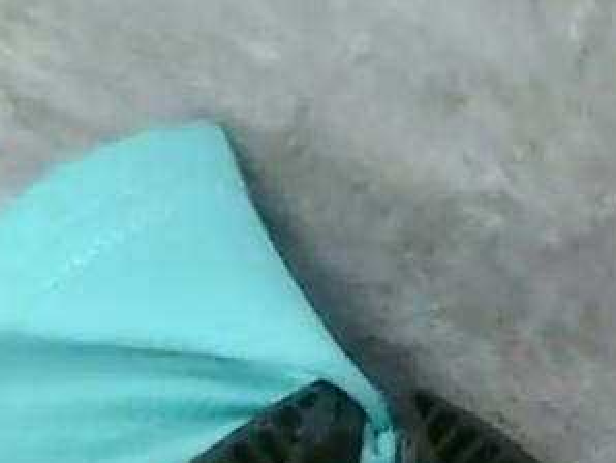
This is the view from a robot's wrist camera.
Seen from the camera, the point at (x=253, y=139) lies at a depth of 5.8 inches.
Along the camera's viewing axis, the point at (x=209, y=323) is 5.6 inches out.
Along the camera's viewing axis, the point at (x=178, y=354) is 5.7 inches out.
The z-distance from the camera to the point at (x=7, y=60) is 5.9 inches.
The distance from the camera to the point at (x=610, y=292) is 5.7 inches.
